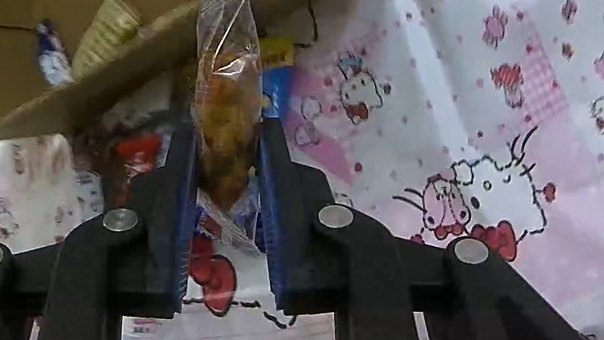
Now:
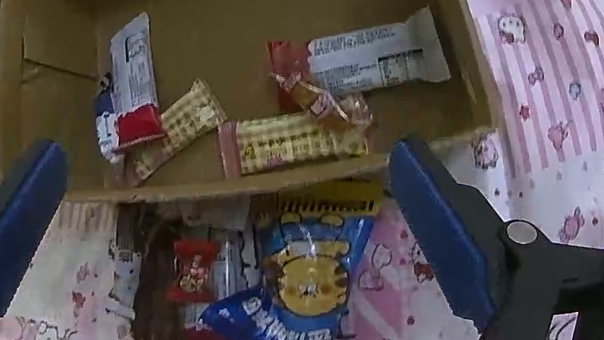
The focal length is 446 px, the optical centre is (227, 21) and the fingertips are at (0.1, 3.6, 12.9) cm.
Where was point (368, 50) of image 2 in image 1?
out of view
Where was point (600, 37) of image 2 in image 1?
out of view
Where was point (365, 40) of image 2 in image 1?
out of view
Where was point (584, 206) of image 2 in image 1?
[502, 3]
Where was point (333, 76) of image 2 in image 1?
out of view
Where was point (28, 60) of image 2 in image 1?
out of view
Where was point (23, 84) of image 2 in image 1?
out of view
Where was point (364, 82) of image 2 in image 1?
out of view
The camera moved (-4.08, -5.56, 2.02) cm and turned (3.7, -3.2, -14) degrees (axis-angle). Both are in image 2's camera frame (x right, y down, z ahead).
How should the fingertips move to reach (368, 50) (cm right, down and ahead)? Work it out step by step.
Same point in image 1: out of view, so can't triangulate
Depth ≈ 24.8 cm
Right of the camera ≈ 8.1 cm
Down from the camera ≈ 1.6 cm
Offset = (right, down, depth) - fingertips = (8.1, 1.6, 24.8) - (0.1, 3.6, 12.9) = (8.0, -2.0, 11.9) cm
Between the fingers? no
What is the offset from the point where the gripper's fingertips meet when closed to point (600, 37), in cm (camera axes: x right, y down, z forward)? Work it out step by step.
Same point in image 1: out of view, so can't triangulate
Depth ≈ 18.3 cm
Right of the camera ≈ 20.8 cm
Down from the camera ≈ 0.9 cm
Offset = (right, down, depth) - fingertips = (20.8, 0.9, 18.3) - (0.1, 3.6, 12.9) = (20.7, -2.7, 5.4) cm
Between the fingers? no
